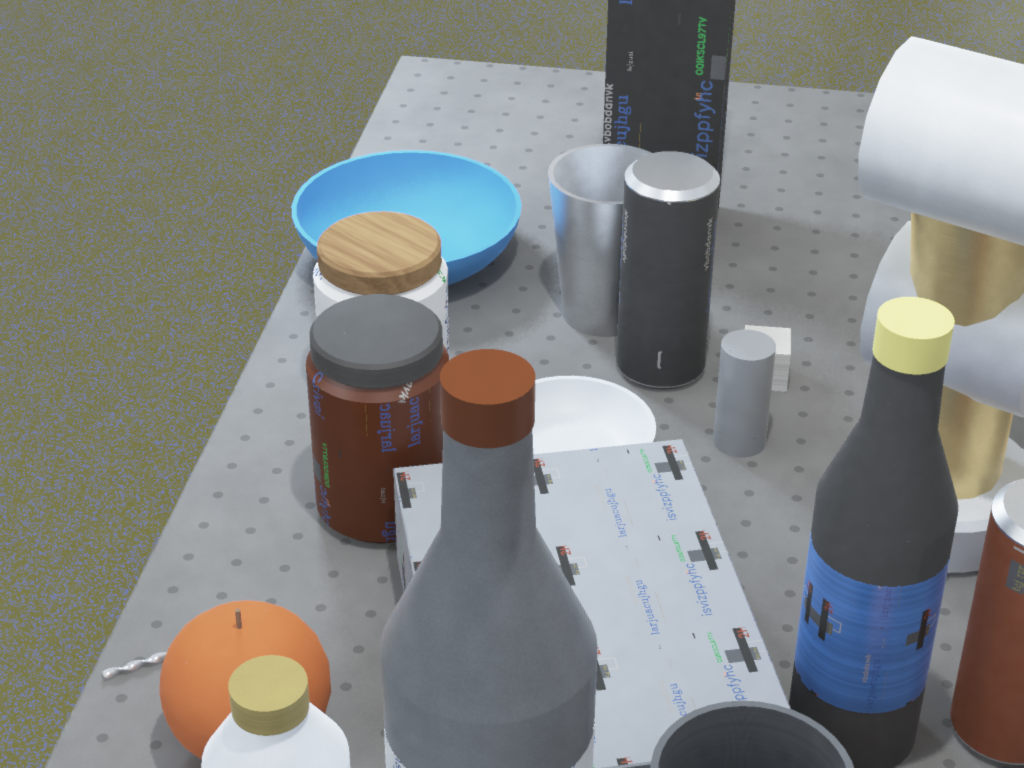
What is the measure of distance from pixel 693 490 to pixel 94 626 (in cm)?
137.9

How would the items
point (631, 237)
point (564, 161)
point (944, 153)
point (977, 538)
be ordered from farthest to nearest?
1. point (564, 161)
2. point (631, 237)
3. point (977, 538)
4. point (944, 153)

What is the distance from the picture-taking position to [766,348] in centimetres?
100.1

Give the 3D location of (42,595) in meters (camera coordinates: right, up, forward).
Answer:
(-0.558, -0.251, 2.186)

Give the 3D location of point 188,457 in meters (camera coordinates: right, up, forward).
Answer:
(-0.422, -0.096, 2.402)

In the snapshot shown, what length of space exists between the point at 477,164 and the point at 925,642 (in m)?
0.53

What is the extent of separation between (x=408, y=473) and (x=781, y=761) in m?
0.27

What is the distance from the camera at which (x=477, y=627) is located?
0.60 m

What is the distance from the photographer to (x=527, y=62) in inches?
131.95

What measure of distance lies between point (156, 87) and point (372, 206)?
2.15 meters

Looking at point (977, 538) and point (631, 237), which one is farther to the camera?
point (631, 237)

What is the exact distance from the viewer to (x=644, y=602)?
2.771 feet

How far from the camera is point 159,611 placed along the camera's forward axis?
3.042ft

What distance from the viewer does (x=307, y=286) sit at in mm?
1173

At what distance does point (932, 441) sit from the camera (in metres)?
0.75

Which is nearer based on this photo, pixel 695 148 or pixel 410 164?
pixel 695 148

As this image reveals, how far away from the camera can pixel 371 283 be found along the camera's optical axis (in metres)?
0.99

